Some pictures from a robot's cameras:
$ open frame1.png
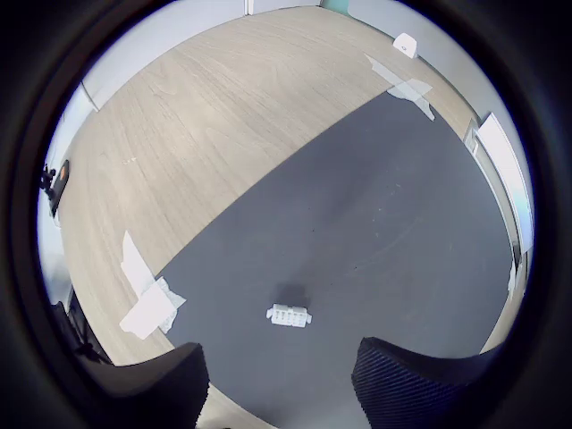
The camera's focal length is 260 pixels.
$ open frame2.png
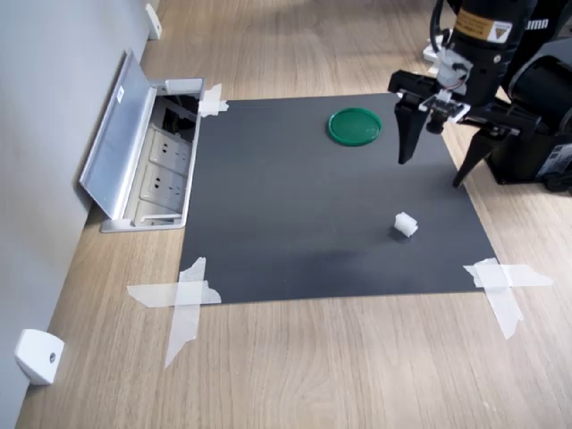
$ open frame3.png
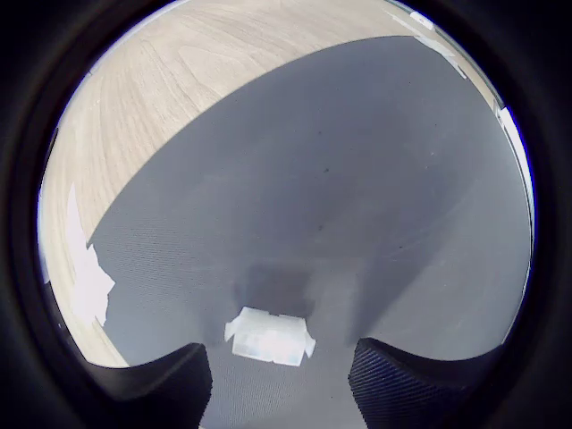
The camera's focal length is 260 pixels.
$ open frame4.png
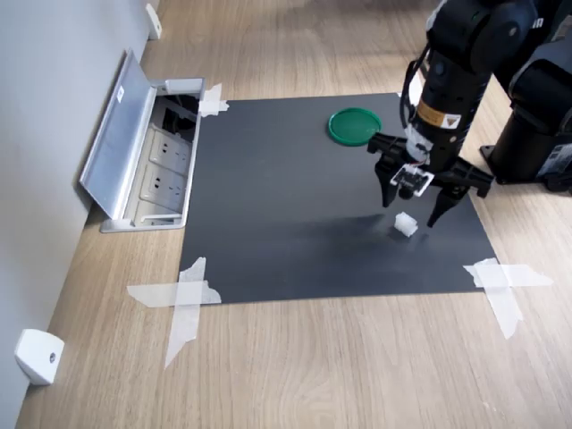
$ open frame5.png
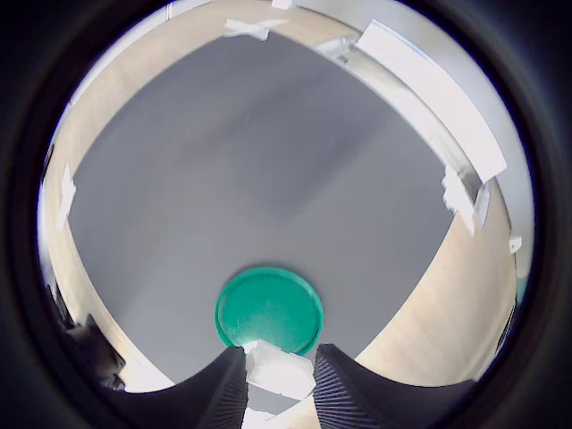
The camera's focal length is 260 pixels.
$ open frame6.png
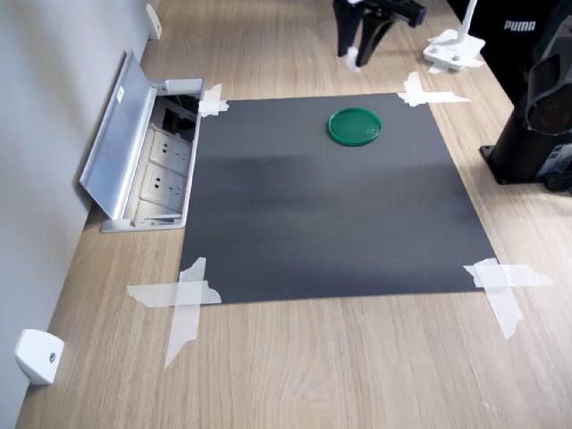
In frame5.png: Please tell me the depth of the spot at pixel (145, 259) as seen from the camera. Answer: 7.2 inches
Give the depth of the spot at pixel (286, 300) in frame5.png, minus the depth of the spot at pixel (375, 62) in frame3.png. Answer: 3.3 inches
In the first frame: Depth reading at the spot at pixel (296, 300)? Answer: 7.2 inches
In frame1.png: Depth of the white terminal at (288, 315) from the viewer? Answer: 6.4 inches
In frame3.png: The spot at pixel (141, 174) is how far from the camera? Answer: 3.8 inches
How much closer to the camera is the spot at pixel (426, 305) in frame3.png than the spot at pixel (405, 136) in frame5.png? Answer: 5.5 inches
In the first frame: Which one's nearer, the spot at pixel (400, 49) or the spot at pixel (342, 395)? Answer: The spot at pixel (342, 395)
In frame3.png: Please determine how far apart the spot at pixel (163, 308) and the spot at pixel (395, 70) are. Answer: 7.1 inches
